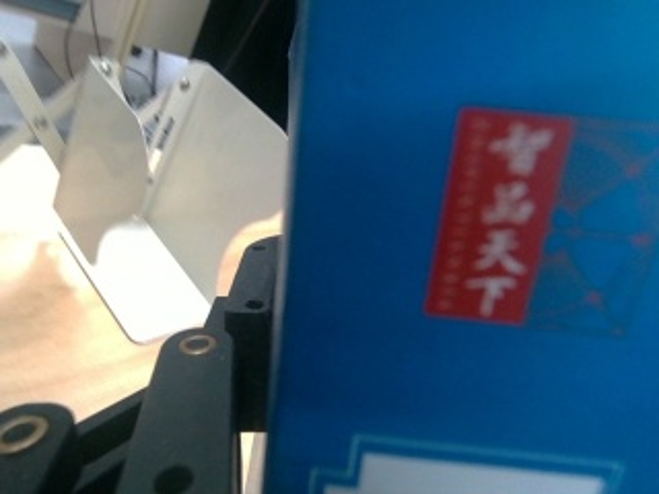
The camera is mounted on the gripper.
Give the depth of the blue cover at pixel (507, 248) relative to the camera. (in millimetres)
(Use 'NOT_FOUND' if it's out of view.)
about 53 millimetres
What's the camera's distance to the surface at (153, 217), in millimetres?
about 431 millimetres
